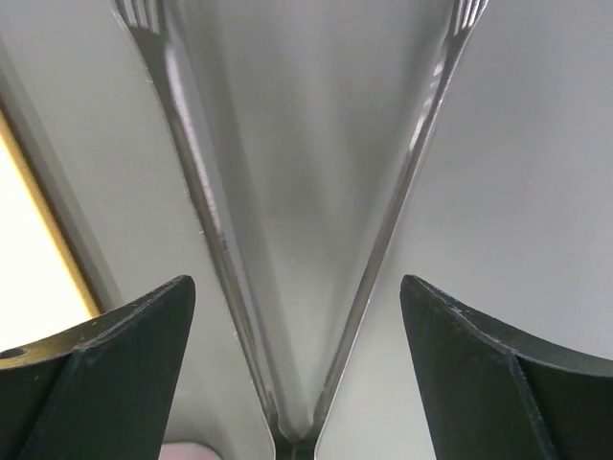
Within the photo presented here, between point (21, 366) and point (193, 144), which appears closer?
point (21, 366)

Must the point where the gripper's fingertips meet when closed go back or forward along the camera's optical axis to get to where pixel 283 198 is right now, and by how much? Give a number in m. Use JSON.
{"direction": "forward", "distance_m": 0.023}

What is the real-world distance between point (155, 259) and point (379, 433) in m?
0.156

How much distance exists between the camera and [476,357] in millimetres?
87

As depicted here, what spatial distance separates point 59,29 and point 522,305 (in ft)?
0.795

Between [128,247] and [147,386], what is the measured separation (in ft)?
0.327

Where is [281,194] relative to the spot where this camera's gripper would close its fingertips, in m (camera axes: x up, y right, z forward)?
(0.038, -0.008, 0.023)

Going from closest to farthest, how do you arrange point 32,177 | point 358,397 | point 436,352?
point 436,352 < point 32,177 < point 358,397

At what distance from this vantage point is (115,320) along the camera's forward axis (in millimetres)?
96

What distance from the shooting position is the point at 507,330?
0.093 metres

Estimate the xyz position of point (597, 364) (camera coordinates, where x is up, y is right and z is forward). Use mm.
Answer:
(-25, 55, 70)

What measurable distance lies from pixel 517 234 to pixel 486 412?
0.112 m

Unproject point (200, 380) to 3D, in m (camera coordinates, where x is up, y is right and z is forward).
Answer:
(-0.082, -0.059, 0.208)

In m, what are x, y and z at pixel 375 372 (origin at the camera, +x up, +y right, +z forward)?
(-0.073, 0.037, 0.198)

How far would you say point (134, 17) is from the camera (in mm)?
153

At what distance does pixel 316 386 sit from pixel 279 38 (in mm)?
171

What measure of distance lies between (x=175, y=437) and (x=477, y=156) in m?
0.225

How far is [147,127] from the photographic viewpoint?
0.166 m

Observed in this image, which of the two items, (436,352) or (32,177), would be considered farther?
(32,177)

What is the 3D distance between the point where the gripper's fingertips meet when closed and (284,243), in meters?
0.034

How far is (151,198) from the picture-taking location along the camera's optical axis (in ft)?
0.579

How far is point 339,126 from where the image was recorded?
6.34 inches

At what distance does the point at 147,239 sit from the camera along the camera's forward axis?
0.183m

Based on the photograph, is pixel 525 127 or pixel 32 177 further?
pixel 32 177

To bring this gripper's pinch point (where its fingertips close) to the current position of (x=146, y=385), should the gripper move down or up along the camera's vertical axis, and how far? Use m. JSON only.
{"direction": "down", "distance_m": 0.022}

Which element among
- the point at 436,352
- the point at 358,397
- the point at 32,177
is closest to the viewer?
the point at 436,352

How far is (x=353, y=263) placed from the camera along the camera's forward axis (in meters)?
0.180
